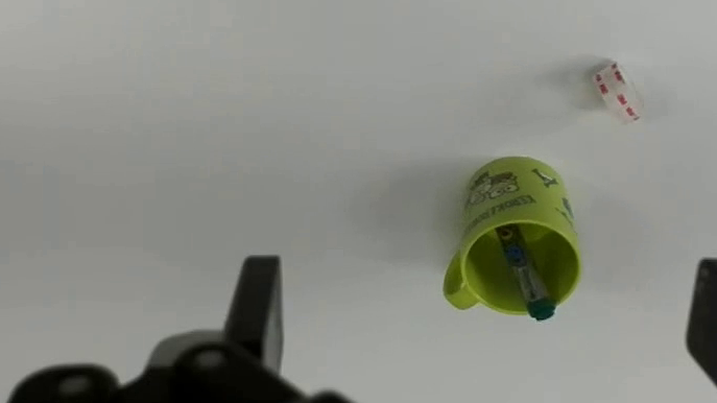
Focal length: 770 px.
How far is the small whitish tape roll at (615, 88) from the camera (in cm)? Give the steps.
Real size ≈ 4.5 cm
Edges: (601, 69), (637, 119)
Size in the image = √((637 − 601)² + (119 − 69)²) = 62 px
Distance = focal length × real size / size in the image = 770 × 4.5 / 62 = 55.9 cm
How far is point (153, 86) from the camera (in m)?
0.62
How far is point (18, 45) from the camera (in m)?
0.62
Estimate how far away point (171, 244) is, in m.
0.71
